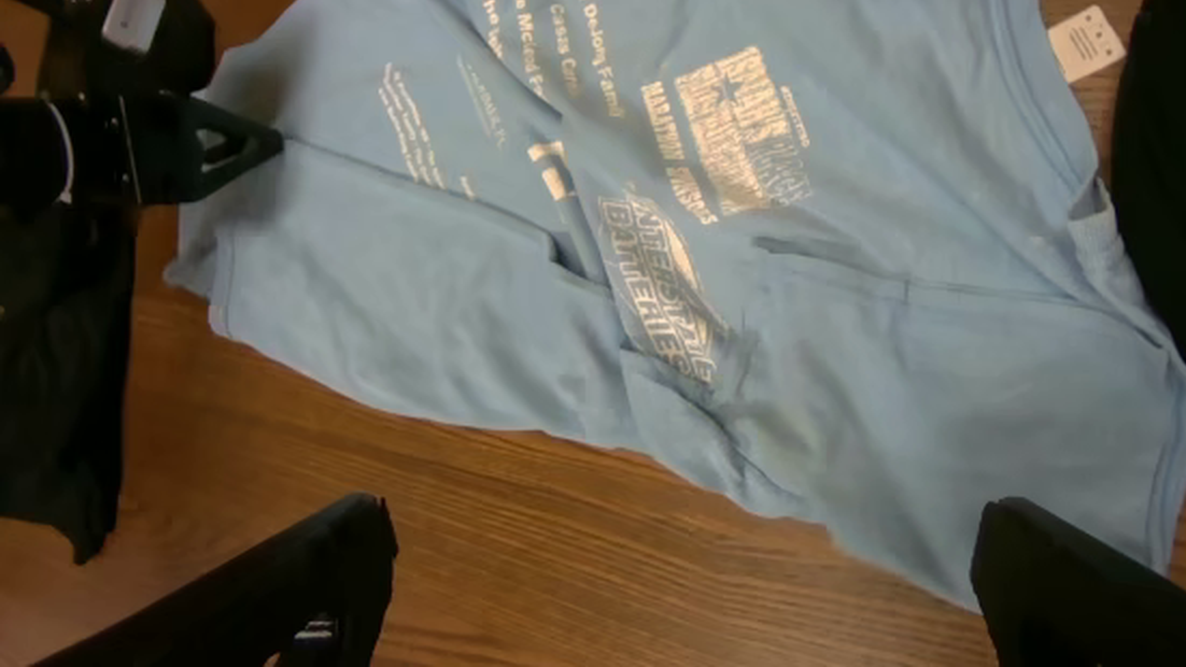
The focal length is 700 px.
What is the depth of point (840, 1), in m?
0.344
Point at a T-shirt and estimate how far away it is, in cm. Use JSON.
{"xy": [676, 214], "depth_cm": 37.4}
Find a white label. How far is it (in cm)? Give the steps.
Location: (1088, 46)
Edge pixels: (1072, 18), (1098, 70)
Apparent span = √((1098 − 1072)² + (70 − 18)²) = 58 px
Real span ≈ 2.6 cm
Depth = focal length × real span ÷ apparent span = 700 × 2.6 ÷ 58 = 31.4 cm
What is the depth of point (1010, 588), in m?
0.085
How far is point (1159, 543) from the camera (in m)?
0.272
